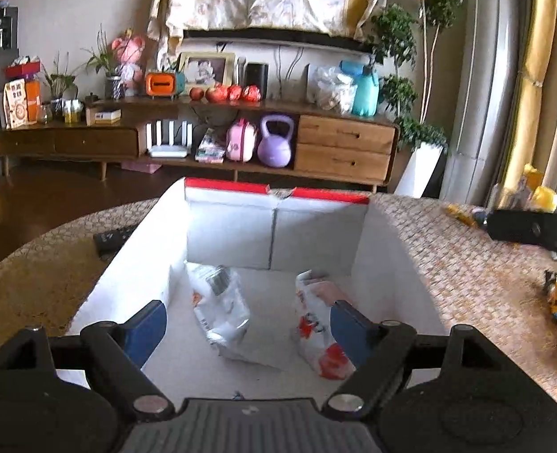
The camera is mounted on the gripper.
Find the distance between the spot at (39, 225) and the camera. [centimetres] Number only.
124.8
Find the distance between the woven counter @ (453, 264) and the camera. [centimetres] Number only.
44.5
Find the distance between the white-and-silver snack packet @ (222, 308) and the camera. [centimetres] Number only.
27.8
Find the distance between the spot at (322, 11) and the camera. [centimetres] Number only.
145.0
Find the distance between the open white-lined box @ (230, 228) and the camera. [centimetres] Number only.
36.3
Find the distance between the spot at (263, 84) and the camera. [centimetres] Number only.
168.3
